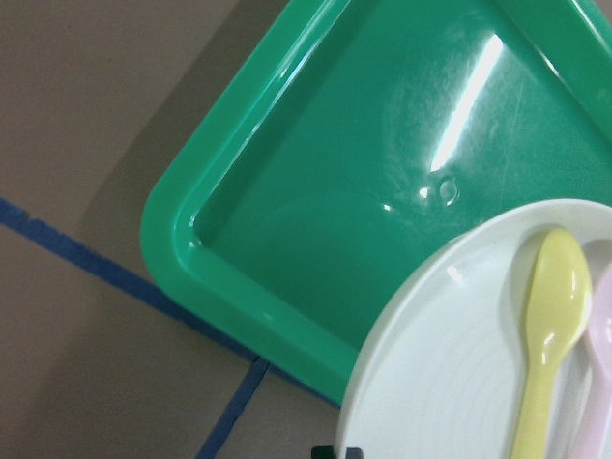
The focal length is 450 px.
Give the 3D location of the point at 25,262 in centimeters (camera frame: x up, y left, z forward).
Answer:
(-1.5, 13.1, 21.0)

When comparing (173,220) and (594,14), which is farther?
(594,14)

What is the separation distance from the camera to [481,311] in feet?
0.56

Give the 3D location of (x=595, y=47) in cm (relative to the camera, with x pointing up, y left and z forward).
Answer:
(11.2, -17.7, 27.5)

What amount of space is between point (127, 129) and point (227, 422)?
0.17 metres

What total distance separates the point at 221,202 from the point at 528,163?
203 millimetres

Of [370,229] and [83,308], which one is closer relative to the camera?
[83,308]

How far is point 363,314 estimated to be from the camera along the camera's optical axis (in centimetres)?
26.8

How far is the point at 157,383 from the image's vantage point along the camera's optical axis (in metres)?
0.23

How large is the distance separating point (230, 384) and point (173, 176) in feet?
0.39

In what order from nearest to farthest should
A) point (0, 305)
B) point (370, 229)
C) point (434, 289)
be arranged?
point (434, 289), point (0, 305), point (370, 229)

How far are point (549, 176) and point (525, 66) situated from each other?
0.07 metres

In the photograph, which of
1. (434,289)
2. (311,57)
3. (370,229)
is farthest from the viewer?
(370,229)

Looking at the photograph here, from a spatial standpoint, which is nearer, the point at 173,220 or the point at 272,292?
the point at 173,220

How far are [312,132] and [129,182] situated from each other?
98mm

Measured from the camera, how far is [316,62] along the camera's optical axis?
24.2 centimetres

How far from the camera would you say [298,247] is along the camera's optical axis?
0.25 meters

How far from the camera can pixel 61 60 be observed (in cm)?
20.7

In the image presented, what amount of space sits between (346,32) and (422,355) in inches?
6.92

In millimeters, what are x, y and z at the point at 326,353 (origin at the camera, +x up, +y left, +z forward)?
(-67, -11, 244)

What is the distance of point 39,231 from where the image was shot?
8.27 inches

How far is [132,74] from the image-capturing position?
21.7 centimetres

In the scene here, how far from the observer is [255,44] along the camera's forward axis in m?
0.23
